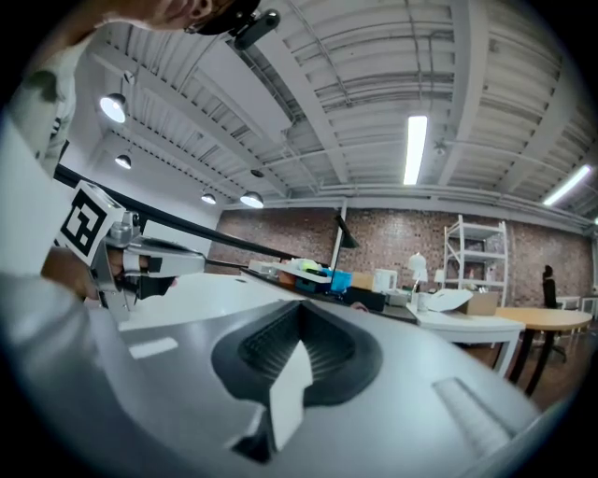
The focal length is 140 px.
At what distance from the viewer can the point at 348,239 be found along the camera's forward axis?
3.013ft

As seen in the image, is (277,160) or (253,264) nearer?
(253,264)

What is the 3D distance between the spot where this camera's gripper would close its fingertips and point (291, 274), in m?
0.824

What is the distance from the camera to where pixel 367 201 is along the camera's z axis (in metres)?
2.926

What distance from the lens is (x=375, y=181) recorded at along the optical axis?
9.294 feet

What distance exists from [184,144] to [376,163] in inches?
185.21

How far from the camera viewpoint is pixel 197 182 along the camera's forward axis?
501.9 centimetres

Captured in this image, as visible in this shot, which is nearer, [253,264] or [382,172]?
[253,264]

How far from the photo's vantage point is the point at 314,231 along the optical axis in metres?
3.429

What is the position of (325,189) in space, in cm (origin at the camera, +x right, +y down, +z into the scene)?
(58.4, -103.0, 313.6)

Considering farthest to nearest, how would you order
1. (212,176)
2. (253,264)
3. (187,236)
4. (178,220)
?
(187,236) → (212,176) → (253,264) → (178,220)

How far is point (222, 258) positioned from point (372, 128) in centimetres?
599.9

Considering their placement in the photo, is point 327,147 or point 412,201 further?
point 412,201

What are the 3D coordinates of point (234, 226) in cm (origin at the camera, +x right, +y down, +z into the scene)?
(-266.0, -29.9, 537.7)

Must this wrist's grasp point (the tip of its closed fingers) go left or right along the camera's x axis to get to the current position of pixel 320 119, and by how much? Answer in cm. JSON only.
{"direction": "right", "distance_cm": 28.6}

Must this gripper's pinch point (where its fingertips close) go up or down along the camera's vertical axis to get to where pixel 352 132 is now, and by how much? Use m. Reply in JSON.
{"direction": "up", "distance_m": 1.655}

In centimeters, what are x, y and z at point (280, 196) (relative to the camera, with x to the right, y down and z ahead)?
(-63.9, -123.2, 454.5)

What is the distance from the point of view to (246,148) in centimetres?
279.0

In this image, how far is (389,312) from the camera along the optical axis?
568 mm

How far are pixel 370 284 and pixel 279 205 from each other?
395.1 cm

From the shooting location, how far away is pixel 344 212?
3.007m

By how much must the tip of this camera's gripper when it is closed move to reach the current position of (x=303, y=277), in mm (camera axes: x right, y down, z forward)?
(26, 219, 744)

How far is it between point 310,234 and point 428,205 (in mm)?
2668

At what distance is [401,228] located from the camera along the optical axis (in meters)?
2.419

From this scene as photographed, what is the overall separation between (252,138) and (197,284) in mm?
3015

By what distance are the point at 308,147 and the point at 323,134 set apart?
62.4cm

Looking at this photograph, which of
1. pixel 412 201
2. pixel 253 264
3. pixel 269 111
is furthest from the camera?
pixel 412 201
